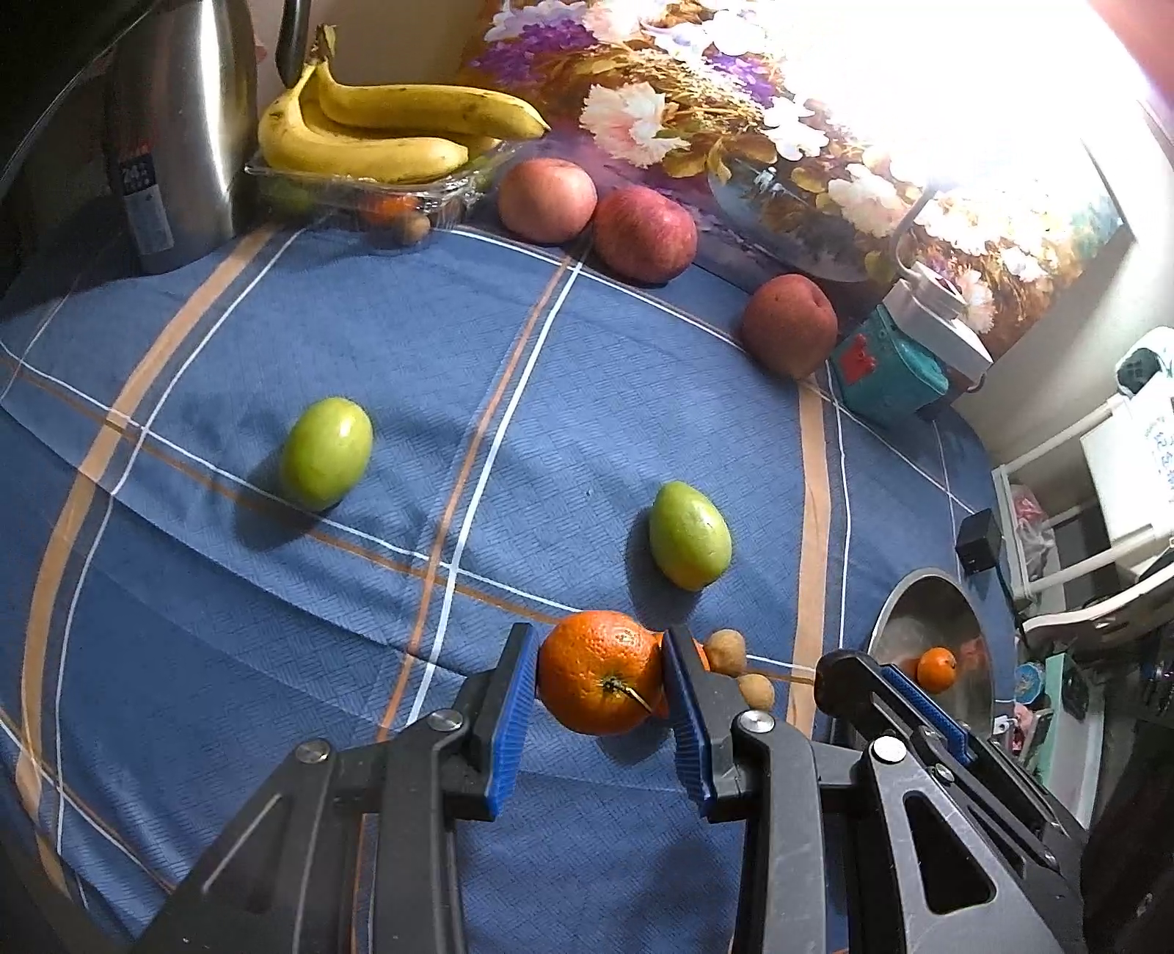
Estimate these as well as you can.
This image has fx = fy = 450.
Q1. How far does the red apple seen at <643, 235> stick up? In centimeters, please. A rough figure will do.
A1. 6

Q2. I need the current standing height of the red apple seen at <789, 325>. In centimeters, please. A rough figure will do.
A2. 6

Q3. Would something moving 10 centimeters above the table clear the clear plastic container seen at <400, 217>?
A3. yes

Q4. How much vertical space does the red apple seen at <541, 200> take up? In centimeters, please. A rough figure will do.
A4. 5

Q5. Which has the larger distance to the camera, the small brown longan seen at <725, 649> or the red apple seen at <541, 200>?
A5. red apple

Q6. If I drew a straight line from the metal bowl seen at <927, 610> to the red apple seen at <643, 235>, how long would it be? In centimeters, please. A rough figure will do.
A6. 36

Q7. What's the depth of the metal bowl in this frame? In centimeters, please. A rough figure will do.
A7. 29

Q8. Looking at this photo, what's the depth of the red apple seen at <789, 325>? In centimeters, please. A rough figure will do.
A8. 28

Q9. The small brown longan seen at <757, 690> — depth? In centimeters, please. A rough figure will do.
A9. 20

